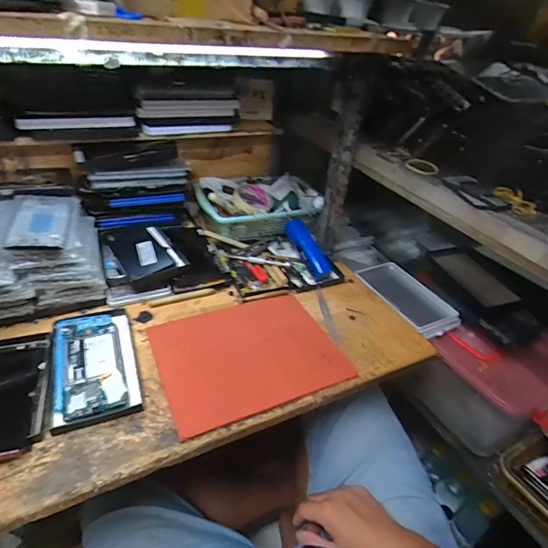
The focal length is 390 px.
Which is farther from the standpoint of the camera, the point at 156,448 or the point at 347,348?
the point at 347,348

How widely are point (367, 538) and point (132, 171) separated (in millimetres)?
655

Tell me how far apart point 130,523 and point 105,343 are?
0.262 meters

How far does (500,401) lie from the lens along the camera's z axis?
1.835 ft

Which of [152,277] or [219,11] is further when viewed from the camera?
[152,277]

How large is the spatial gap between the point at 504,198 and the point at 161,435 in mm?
502

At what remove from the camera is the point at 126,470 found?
409 millimetres

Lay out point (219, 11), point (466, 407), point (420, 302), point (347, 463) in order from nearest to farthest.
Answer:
1. point (219, 11)
2. point (347, 463)
3. point (466, 407)
4. point (420, 302)

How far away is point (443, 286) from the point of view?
26.71 inches

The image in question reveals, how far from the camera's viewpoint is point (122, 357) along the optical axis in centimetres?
52.0

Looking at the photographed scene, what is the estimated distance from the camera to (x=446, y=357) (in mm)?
612

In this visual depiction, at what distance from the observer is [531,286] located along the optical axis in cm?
59.1

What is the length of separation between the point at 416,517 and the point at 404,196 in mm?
436

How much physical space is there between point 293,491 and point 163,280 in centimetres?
51.0

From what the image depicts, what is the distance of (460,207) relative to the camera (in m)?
0.492

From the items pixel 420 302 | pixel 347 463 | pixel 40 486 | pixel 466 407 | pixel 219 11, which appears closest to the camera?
pixel 40 486

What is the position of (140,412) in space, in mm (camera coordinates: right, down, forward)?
(-161, 167, 465)

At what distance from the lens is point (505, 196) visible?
47.9 cm

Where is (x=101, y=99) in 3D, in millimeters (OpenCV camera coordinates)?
(-326, -331, 729)

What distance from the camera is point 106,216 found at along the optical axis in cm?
71.9

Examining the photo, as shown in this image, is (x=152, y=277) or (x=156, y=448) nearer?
(x=156, y=448)

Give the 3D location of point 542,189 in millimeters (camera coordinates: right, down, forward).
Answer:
(328, -103, 471)

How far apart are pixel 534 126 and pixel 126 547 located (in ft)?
2.371
